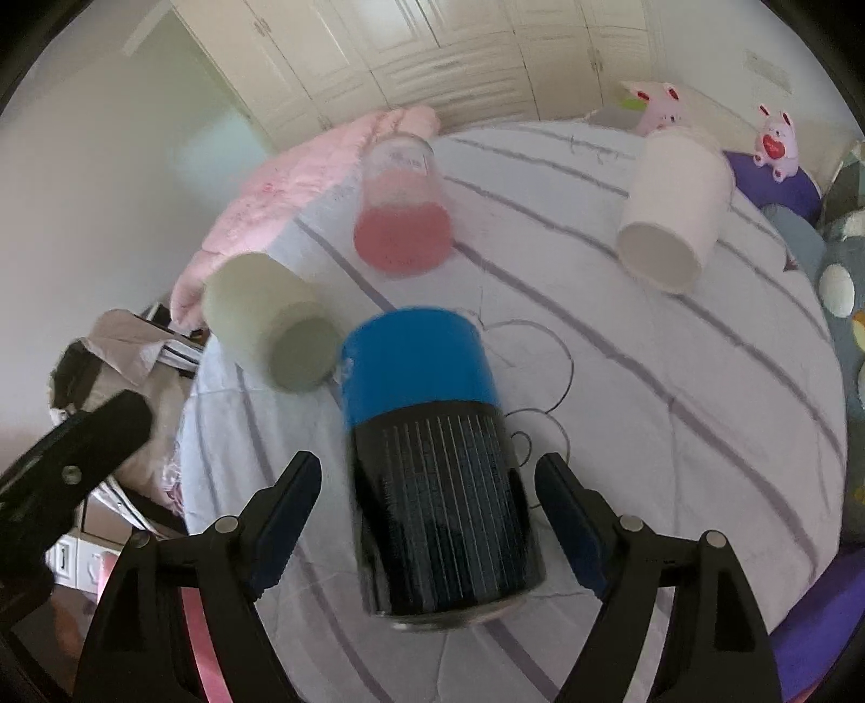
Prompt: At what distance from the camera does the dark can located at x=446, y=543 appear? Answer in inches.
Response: 3.2 in

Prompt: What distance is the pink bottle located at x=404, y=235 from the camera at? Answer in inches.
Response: 7.9 in

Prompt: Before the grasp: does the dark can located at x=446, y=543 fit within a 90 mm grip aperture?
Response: yes

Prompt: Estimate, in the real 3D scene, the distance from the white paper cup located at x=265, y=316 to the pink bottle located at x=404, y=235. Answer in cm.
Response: 9.9 cm

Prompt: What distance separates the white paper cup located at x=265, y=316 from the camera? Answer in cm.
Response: 17.0 cm

